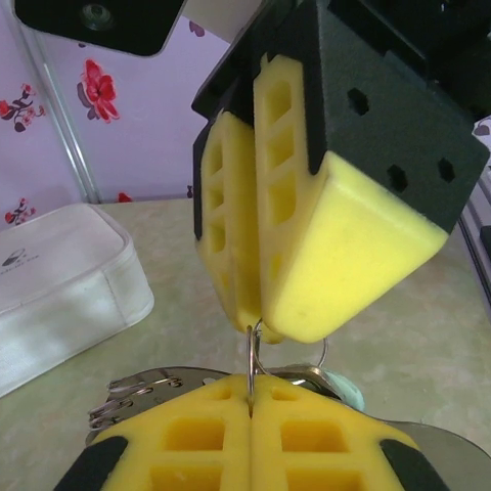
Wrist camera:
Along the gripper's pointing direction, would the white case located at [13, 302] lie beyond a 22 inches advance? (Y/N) N
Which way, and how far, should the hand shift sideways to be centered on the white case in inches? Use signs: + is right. -9.7
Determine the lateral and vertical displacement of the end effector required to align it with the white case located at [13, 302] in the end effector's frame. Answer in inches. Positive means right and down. -9.7, 7.0
